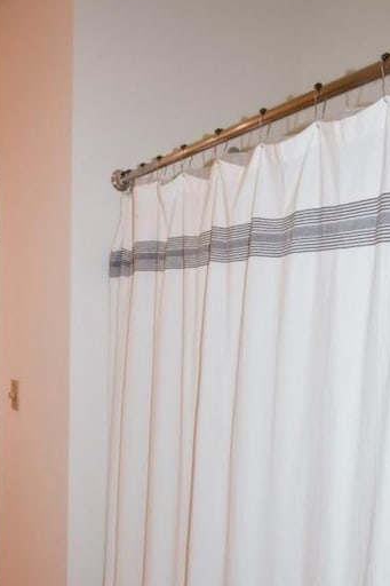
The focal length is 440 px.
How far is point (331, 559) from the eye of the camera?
0.77 meters

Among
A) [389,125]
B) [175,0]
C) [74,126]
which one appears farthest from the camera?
[175,0]

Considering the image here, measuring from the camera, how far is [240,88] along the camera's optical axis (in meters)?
1.86

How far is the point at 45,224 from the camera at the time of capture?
5.02 feet

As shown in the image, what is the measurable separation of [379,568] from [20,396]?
1.37 metres

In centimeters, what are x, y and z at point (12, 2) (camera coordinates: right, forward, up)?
(-69, 185, 105)

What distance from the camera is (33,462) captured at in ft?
4.92

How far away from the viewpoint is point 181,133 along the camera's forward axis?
5.44 feet

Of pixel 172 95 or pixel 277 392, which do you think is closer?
pixel 277 392

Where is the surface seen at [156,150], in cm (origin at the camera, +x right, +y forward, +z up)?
(-13, 158, 46)

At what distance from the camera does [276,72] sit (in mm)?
2004

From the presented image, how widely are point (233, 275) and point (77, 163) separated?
0.66m

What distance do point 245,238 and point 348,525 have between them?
64cm

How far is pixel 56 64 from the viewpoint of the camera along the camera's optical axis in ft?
4.95

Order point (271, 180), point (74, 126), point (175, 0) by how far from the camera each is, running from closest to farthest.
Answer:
point (271, 180) < point (74, 126) < point (175, 0)

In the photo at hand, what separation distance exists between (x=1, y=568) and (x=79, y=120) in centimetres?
175

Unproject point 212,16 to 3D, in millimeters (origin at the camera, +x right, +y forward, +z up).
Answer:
(61, 1787, 969)

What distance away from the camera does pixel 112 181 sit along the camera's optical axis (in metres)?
1.47

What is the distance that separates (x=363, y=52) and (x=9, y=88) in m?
1.36

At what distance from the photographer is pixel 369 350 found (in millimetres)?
804

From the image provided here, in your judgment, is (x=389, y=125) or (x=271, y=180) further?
(x=271, y=180)

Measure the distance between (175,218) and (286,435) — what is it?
2.17ft

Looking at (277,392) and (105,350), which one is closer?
(277,392)
